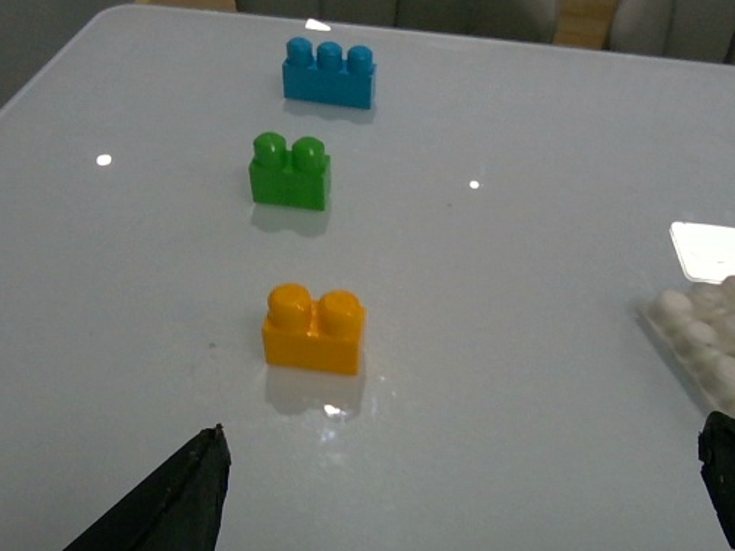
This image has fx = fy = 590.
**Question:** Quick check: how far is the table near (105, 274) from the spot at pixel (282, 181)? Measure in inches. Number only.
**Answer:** 6.3

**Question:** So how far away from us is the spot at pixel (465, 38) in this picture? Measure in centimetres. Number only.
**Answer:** 79.2

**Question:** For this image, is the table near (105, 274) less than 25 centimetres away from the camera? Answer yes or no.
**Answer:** no

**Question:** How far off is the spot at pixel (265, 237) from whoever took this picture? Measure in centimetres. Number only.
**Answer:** 50.1

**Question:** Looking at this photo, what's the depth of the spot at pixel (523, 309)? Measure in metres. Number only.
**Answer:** 0.455

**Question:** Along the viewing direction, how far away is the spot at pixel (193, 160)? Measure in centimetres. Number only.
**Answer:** 57.6

